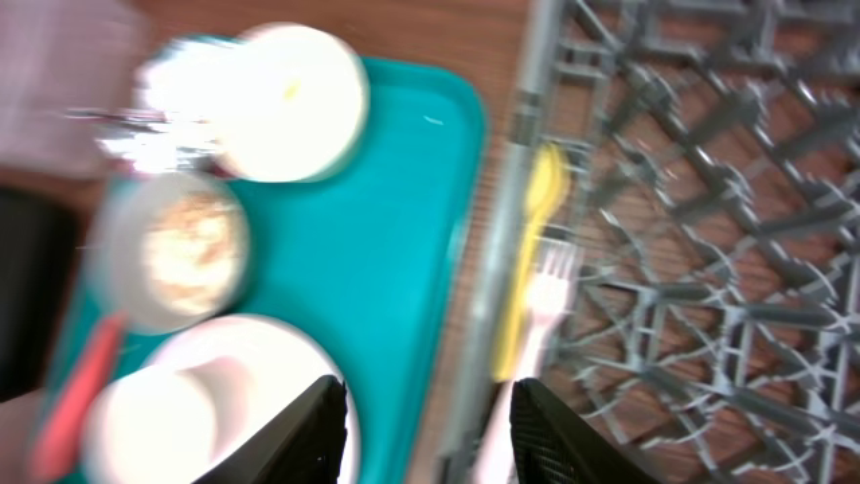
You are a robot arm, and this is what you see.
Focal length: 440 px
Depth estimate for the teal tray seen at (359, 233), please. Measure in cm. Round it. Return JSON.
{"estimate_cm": 34}
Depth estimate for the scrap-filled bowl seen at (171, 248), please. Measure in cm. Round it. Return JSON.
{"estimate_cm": 36}
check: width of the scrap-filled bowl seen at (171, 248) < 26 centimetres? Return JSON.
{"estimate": true}
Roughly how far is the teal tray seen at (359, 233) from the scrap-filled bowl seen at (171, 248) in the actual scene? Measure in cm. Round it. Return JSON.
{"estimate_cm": 16}
